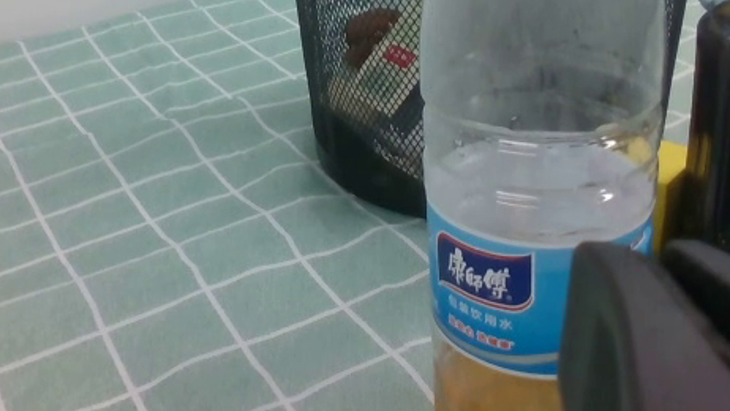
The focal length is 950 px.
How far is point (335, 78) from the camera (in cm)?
47.2
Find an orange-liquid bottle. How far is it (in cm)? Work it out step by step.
Pixel: (544, 193)
Opposite edges: (424, 112), (662, 112)
Size in pixels = 662 − 424 = 238 px
Actual size ≈ 6.1 cm
Distance from the camera = focal length × actual size ÷ size in pixels = 950 × 6.1 ÷ 238 = 24.3 cm
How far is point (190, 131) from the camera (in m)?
0.57
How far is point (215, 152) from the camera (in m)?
0.54
